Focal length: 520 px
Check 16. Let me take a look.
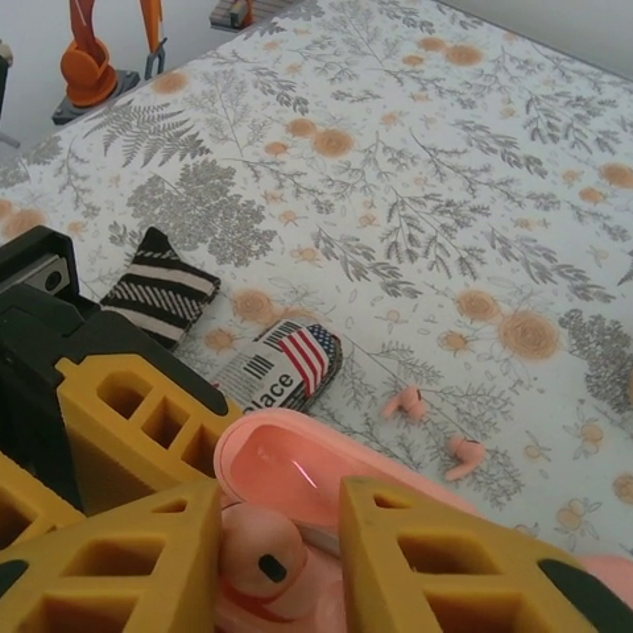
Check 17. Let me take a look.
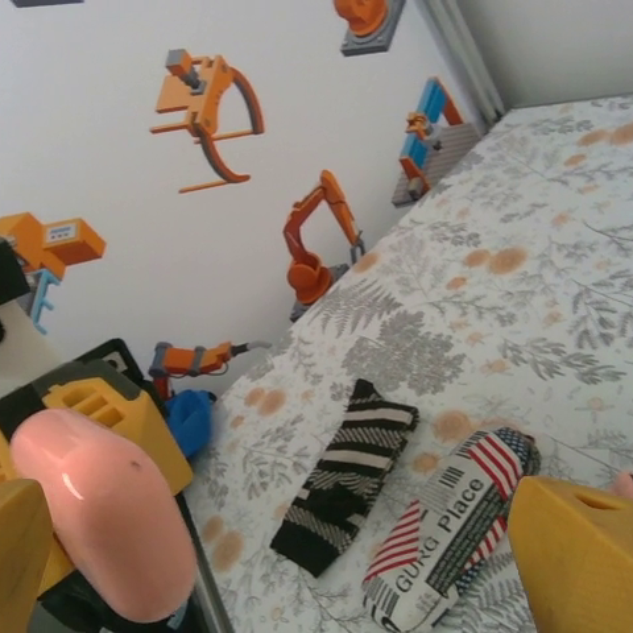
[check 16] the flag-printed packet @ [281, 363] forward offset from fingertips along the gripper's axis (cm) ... 22.8
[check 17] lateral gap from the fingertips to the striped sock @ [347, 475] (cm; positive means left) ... -6.1
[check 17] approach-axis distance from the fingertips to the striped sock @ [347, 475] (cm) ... 27.5
